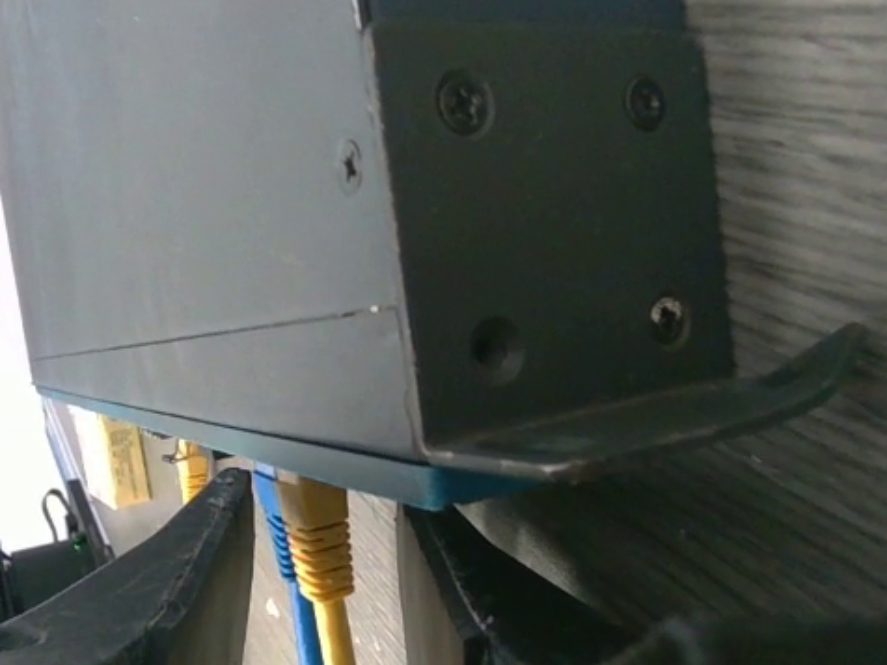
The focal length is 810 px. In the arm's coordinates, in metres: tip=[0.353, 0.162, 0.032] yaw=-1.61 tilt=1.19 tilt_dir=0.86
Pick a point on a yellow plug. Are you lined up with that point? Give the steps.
Yellow plug: at (321, 559)
Spot straight below the gripper: (322, 489)
Error right in the picture ≈ 0.010 m
Error up in the picture ≈ -0.009 m
Picture right, in the arm's axes = (cos(yaw), sin(yaw)) = (cos(-1.61), sin(-1.61)) = (-0.039, -0.999)
Picture up, in the arm's axes = (-sin(yaw), cos(yaw)) = (0.999, -0.039)
Move = error right · picture right + error up · picture up = 0.010 · (-0.039, -0.999) + (-0.009) · (0.999, -0.039) = (-0.009, -0.010) m
Goal = tip + move = (0.353, 0.162) + (-0.009, -0.010) = (0.344, 0.152) m
Distance to move = √((-0.009)² + (-0.010)²) = 0.013 m
Lined up (within 0.02 m)? 0.013 < 0.02, so yes
